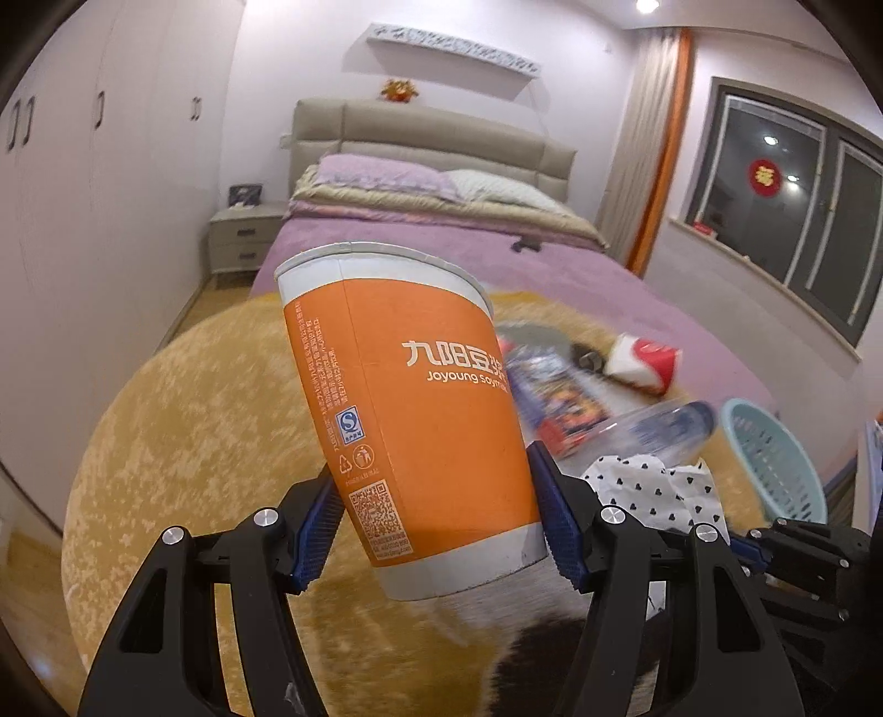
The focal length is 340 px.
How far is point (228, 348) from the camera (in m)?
0.24
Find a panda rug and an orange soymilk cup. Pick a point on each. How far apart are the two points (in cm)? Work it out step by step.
Panda rug: pixel (182, 442), depth ~ 16.8 cm
Orange soymilk cup: pixel (409, 408), depth ~ 9.0 cm
Gap in the image plane ~ 16.3 cm
Depth gap = 16.8 - 9.0 = 7.8 cm
Straight-line distance = sqrt(gap in the image plane**2 + depth gap**2) = sqrt(16.3**2 + 7.8**2) = 18.1 cm
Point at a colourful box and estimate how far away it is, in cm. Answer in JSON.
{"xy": [558, 397], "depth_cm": 24.5}
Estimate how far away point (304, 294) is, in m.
0.10
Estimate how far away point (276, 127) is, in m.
1.53
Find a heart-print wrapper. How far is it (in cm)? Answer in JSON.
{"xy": [652, 491], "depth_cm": 12.1}
